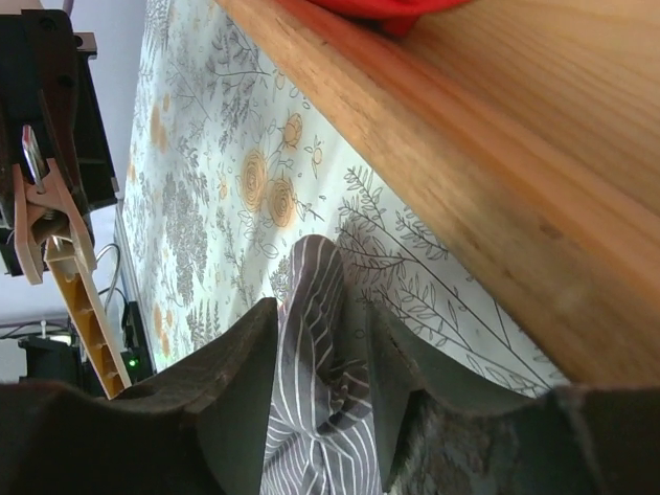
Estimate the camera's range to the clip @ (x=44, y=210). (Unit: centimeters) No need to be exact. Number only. 17
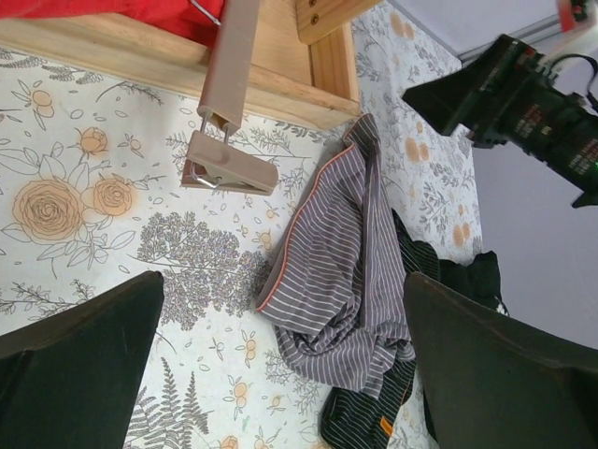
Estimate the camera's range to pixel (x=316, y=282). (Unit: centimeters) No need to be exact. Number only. 37
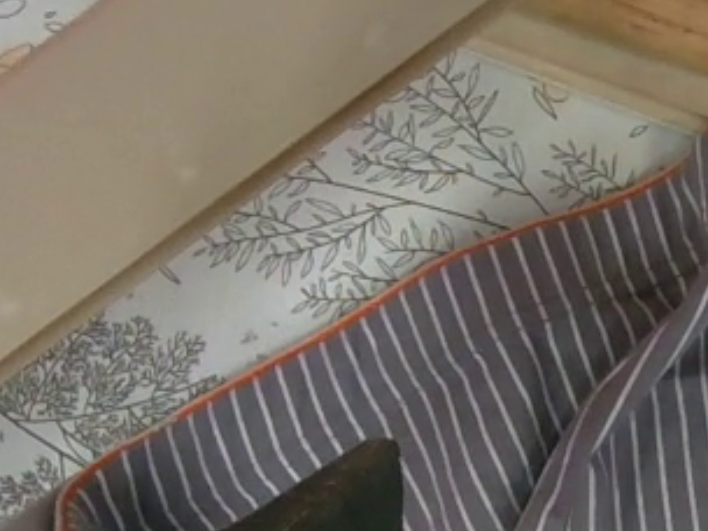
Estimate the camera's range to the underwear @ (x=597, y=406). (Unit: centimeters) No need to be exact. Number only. 23
